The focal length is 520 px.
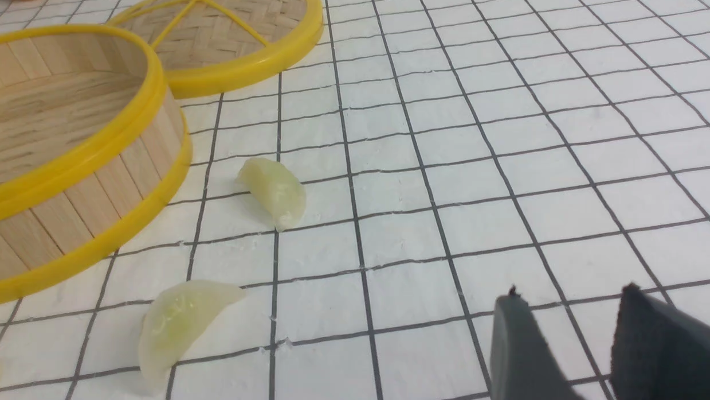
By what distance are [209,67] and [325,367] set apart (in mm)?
292

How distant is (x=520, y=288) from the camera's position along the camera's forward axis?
0.851ft

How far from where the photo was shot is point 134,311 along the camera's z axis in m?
0.280

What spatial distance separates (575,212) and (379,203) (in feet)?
0.371

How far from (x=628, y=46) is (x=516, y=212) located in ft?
0.710

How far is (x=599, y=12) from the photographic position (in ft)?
1.522

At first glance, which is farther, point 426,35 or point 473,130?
point 426,35

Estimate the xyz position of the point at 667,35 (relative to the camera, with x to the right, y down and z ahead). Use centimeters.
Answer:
(25.4, -13.4, 42.0)

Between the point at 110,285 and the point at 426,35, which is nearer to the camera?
the point at 110,285

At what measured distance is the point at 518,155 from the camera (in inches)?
13.21

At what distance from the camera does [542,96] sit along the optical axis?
0.380m

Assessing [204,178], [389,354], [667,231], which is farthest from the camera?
[204,178]

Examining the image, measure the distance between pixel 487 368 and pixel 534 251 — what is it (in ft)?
0.247

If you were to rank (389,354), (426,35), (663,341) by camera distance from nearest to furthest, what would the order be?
1. (663,341)
2. (389,354)
3. (426,35)

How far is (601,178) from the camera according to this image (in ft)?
1.014

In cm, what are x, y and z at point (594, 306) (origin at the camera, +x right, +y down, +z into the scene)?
(11.5, 5.1, 24.6)

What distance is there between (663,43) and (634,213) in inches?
8.06

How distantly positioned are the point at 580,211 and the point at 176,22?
14.91 inches

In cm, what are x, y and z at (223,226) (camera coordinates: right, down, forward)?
(-8.0, 1.6, 32.1)

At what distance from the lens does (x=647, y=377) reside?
3.67 inches

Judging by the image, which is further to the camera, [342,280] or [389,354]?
[342,280]

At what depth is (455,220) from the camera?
0.300 m

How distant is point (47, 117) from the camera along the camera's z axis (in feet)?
1.279
